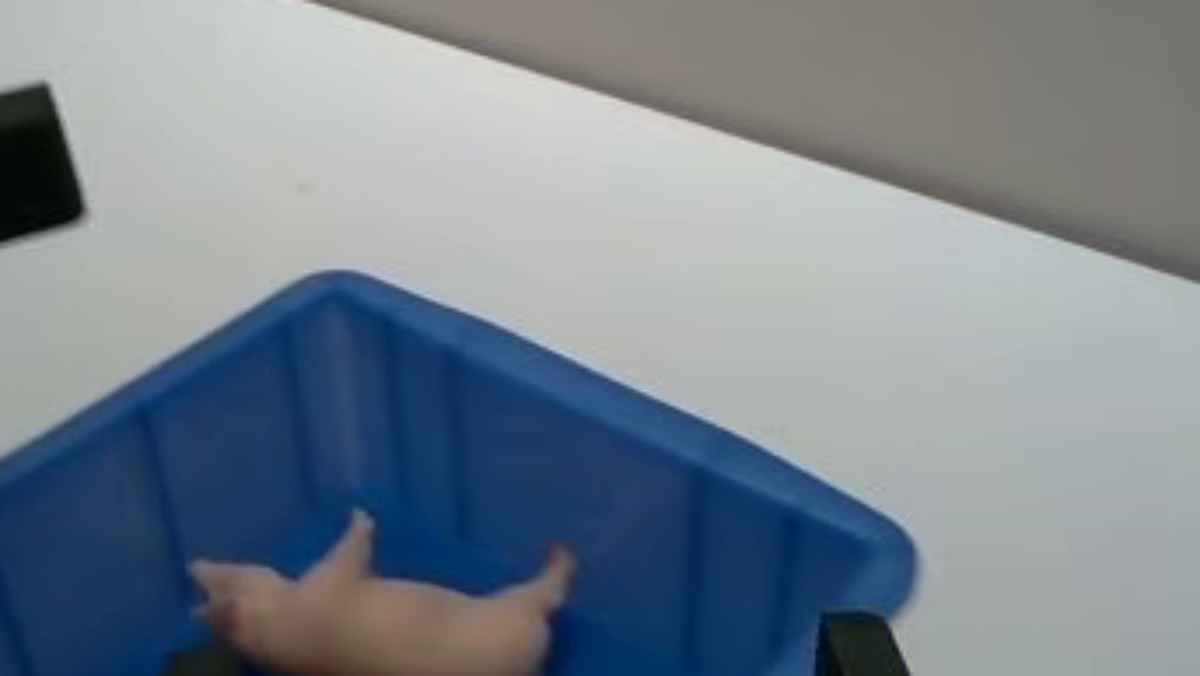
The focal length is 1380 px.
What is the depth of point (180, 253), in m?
0.526
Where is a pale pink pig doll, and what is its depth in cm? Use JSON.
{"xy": [397, 646], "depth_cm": 32.2}
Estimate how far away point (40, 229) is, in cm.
18.1
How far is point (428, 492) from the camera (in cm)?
38.3
